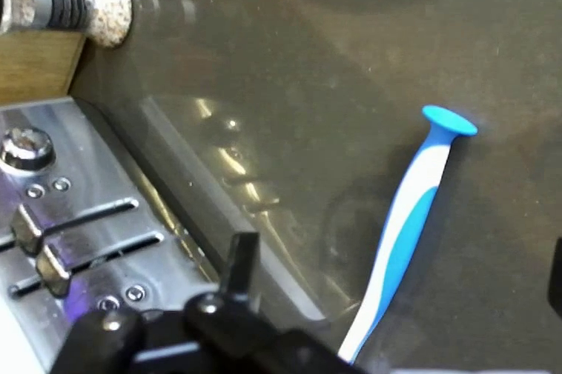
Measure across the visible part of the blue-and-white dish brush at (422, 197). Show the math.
True size: about 13.7 cm
Endpoints: (380, 320), (452, 111)
Apparent size = sqrt((452 - 380)^2 + (320 - 111)^2) = 221 px
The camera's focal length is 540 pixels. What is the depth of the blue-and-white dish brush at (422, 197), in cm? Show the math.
Distance = focal length * true size / apparent size = 540 * 13.7 / 221 = 33.5 cm
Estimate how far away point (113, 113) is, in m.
0.48
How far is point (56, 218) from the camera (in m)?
0.36
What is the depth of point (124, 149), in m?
0.44
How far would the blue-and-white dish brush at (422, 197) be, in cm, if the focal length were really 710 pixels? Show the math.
Distance = focal length * true size / apparent size = 710 * 13.7 / 221 = 44.0 cm
